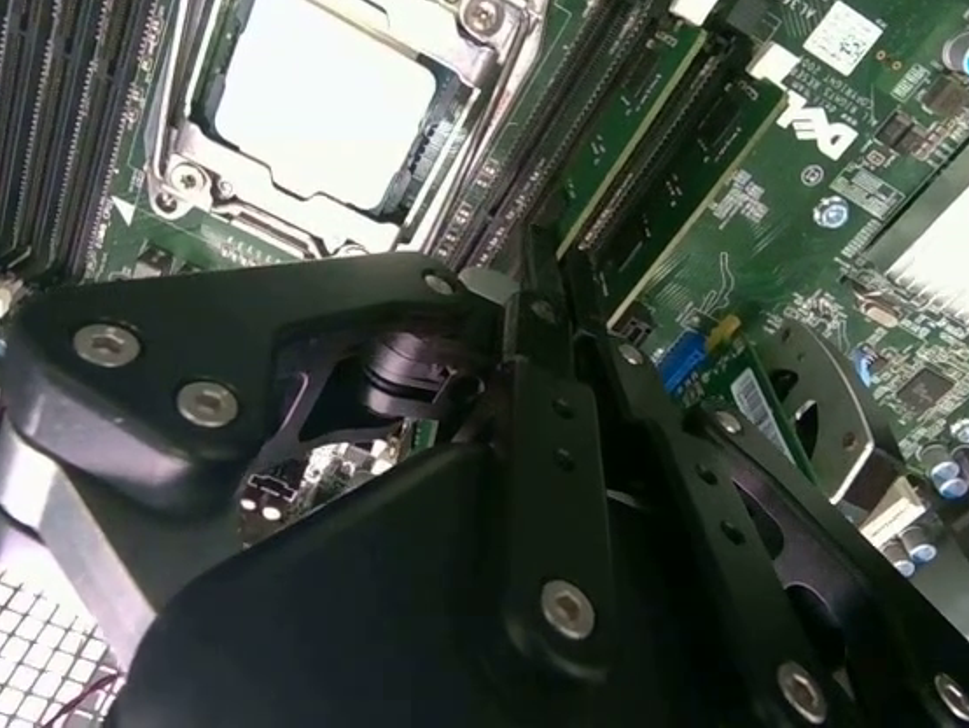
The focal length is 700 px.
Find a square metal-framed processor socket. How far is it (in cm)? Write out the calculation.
Location: (348, 67)
Edges: (171, 34), (500, 123)
Apparent size = sqrt((500 - 171)**2 + (123 - 34)**2) = 341 px
Actual size ~ 7.7 cm
Depth = focal length * actual size / apparent size = 700 * 7.7 / 341 = 15.8 cm
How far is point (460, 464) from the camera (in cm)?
8.7
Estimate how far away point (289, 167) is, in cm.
16.8
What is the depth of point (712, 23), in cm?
13.8
